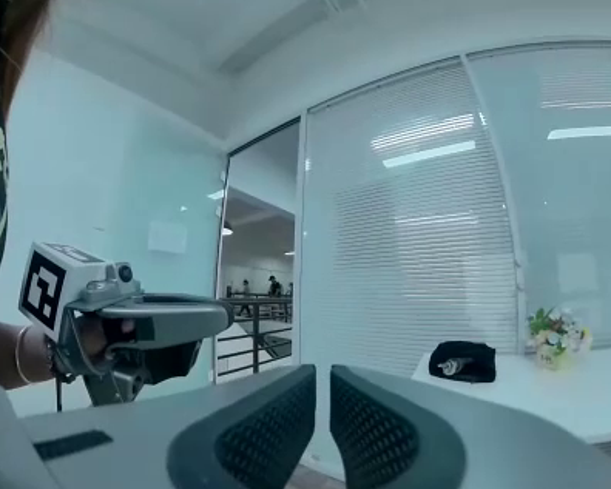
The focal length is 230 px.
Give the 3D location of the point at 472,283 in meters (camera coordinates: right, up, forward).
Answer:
(0.706, -0.160, 0.834)

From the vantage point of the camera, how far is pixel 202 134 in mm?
1963

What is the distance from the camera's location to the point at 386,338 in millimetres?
1000

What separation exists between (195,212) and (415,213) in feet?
5.400

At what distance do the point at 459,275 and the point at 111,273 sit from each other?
109.5 cm

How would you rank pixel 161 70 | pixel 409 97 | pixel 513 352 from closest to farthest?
pixel 513 352, pixel 409 97, pixel 161 70

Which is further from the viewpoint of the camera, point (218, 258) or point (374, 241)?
point (218, 258)

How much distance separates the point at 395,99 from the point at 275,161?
1.007 metres

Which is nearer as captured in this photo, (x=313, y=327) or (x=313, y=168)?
(x=313, y=327)

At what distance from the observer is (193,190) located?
6.028 ft

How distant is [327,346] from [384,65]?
1.775m

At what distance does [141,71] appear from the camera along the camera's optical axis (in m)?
1.539

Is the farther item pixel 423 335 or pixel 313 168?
pixel 313 168

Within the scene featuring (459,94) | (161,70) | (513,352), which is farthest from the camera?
(161,70)

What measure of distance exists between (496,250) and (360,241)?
64.1 cm

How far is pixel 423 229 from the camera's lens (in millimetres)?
1004

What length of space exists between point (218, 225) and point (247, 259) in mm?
397

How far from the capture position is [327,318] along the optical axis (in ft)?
3.925

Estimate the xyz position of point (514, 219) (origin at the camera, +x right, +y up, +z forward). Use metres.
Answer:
(0.856, 0.111, 0.746)

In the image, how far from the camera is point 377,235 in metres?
1.133

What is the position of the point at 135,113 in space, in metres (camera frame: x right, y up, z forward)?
(-1.332, 1.020, 1.472)

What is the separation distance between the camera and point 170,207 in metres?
1.656

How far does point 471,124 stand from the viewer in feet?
3.032
